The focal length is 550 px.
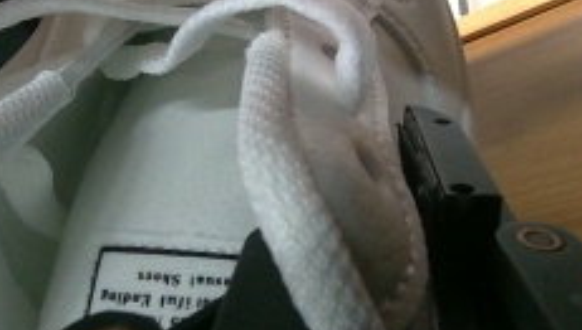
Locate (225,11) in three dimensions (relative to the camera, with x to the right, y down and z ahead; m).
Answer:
(-0.012, -0.029, 0.103)

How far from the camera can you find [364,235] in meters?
0.071

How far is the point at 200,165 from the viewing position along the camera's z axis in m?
0.099

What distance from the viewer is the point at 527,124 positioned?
199 millimetres

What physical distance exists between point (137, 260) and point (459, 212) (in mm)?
53

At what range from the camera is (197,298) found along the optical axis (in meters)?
0.091

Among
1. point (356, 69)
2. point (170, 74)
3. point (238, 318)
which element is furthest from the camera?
point (170, 74)

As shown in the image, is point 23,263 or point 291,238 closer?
point 291,238

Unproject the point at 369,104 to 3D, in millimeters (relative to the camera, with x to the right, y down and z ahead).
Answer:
(13, -10, 90)

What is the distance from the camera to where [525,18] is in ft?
0.796

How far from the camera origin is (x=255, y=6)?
10.2 centimetres

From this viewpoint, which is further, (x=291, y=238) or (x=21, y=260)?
(x=21, y=260)

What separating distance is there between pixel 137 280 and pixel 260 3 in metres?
0.053

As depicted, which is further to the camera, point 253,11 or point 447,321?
point 253,11

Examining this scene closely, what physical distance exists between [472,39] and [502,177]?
0.306ft

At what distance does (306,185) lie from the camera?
0.230 feet

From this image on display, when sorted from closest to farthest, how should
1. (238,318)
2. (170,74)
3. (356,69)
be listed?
(238,318)
(356,69)
(170,74)

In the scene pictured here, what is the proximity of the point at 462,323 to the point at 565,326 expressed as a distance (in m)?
0.025

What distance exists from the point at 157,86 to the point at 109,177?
0.025m

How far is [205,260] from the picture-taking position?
0.302 ft

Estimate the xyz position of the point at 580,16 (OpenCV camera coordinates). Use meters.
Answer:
(0.123, -0.063, 0.219)

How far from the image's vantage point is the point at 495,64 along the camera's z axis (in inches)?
9.21
